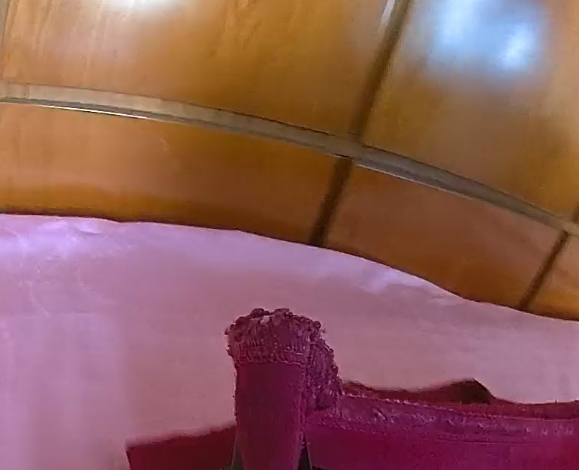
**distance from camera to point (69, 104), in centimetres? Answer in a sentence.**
The camera is separated from point (69, 104) by 42.1 centimetres.

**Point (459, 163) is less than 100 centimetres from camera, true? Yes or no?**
Yes

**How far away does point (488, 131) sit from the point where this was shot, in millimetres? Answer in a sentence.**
Point (488, 131) appears at a camera distance of 517 millimetres.

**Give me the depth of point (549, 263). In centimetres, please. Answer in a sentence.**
The camera is separated from point (549, 263) by 63.8 centimetres.

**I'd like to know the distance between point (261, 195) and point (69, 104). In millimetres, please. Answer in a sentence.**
Point (261, 195) and point (69, 104) sit about 231 millimetres from each other.

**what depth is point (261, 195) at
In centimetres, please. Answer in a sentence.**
From where the picture was taken, point (261, 195) is about 51.3 centimetres away.

